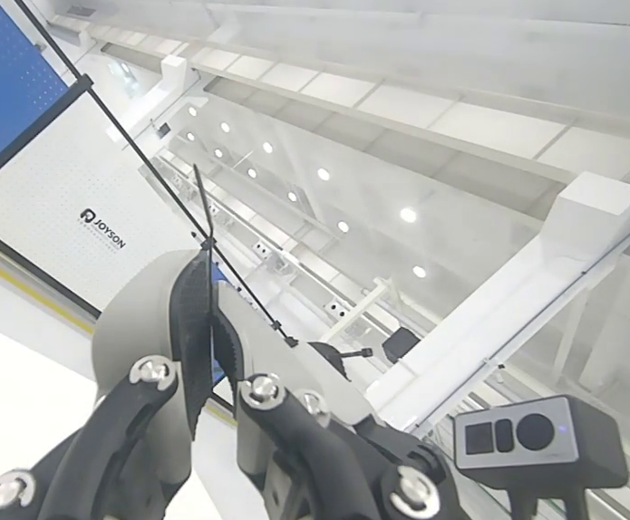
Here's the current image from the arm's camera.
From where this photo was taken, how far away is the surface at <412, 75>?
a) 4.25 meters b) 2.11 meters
a
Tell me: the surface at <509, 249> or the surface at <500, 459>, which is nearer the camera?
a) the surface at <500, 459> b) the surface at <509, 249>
a
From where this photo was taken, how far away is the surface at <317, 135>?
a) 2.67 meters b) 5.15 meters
b
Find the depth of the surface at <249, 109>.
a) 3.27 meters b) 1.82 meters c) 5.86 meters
c
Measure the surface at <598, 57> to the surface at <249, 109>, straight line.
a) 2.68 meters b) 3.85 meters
b
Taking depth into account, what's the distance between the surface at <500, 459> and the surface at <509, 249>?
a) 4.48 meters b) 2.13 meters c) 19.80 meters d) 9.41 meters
a
